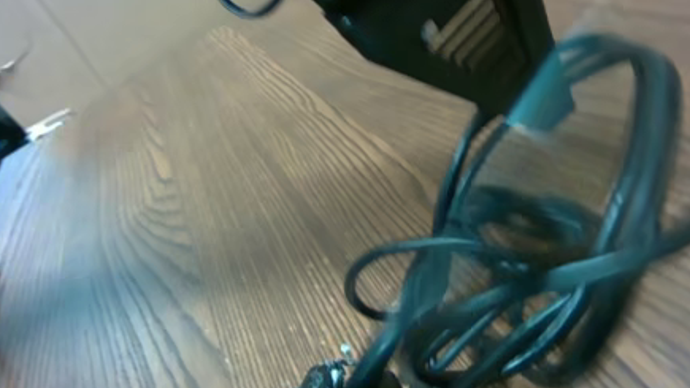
Tell me the distance between the spot at column 354, row 353 and the spot at column 560, row 206. Give it in centimeters. Answer: 13.1
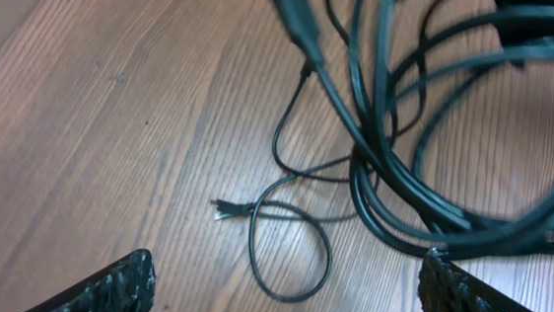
Tell me the distance between the spot at column 3, row 297 and the spot at column 278, row 141. Give it in centimeters. Answer: 31.1
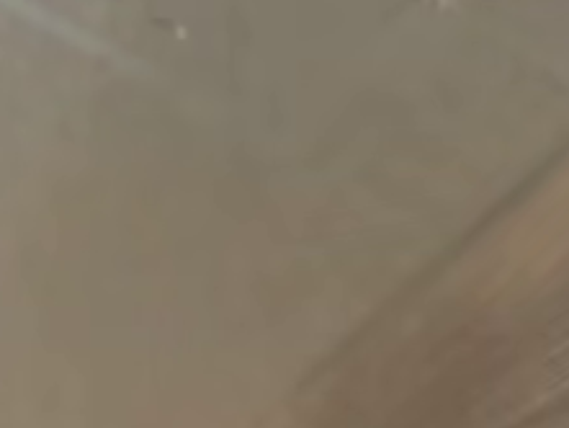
Tell me the distance between the spot at column 446, row 331 and the spot at column 281, row 189. Give it in centimeters. Answer: 14.1
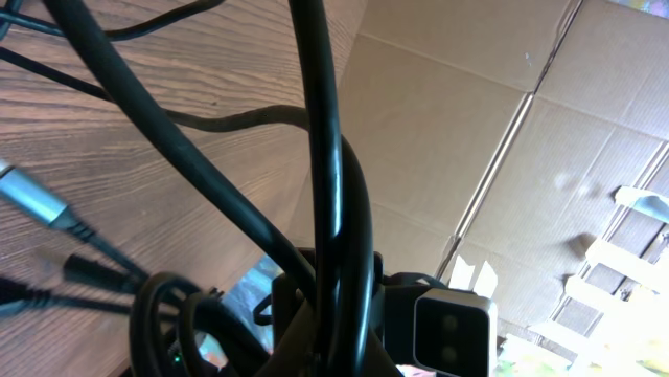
Tell me the distance between the spot at column 18, row 175 and the spot at column 558, row 18. Give it in centimeters. Answer: 92.8
